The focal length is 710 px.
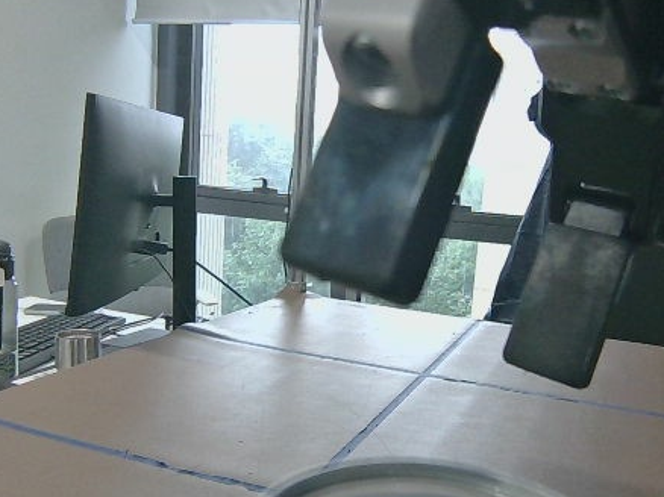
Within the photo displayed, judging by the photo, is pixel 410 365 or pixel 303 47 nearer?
pixel 410 365

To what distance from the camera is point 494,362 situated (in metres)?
1.036

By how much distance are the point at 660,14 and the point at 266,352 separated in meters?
0.879

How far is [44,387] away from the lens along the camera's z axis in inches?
32.76

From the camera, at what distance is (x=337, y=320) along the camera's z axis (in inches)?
49.76

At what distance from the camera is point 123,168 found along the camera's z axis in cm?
112.8

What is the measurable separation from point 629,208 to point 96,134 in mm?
877

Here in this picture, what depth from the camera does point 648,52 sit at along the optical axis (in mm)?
202

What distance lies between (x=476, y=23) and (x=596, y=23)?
3.2cm

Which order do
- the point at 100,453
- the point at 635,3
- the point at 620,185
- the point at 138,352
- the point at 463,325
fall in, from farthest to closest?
the point at 463,325
the point at 138,352
the point at 100,453
the point at 620,185
the point at 635,3

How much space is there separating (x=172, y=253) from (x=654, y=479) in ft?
3.166

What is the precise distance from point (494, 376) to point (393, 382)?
0.504ft

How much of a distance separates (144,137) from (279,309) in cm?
38.5

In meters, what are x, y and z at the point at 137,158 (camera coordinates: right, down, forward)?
(-0.318, -0.147, 1.188)

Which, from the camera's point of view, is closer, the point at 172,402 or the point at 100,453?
the point at 100,453

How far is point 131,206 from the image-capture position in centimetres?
118.7

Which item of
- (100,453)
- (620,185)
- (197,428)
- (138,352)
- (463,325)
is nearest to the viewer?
(620,185)

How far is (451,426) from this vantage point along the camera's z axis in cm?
77.5

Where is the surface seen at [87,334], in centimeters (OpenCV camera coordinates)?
(-33.8, 11.9, 99.8)

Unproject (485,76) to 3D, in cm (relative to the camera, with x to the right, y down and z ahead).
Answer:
(4.1, -4.6, 18.8)

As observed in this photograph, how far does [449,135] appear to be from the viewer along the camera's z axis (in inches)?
7.36

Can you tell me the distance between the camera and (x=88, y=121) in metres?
0.994
